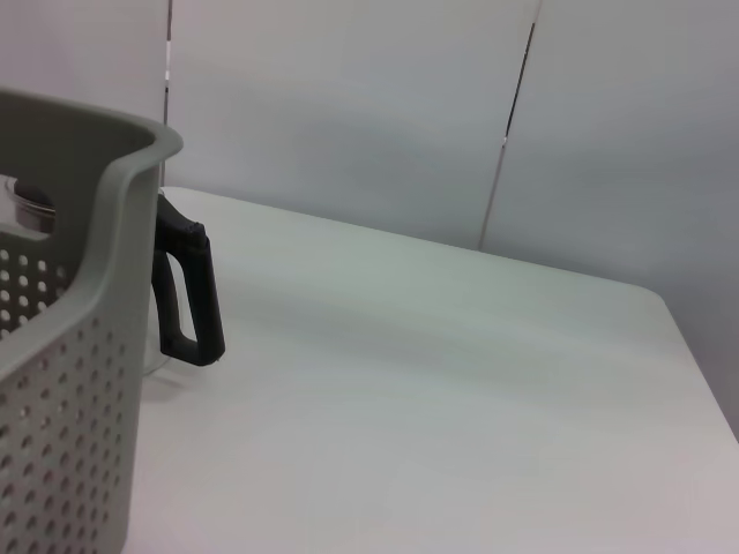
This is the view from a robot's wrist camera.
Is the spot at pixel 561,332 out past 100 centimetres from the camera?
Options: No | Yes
No

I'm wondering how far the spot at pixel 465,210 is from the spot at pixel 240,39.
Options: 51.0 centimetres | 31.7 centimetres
31.7 centimetres

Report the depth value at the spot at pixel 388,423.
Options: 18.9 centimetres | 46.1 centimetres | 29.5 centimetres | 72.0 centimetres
46.1 centimetres

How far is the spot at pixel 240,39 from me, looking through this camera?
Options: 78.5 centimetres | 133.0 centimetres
78.5 centimetres

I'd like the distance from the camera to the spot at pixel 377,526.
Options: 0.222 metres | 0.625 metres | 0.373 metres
0.373 metres

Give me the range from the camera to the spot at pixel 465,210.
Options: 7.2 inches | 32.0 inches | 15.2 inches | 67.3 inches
32.0 inches

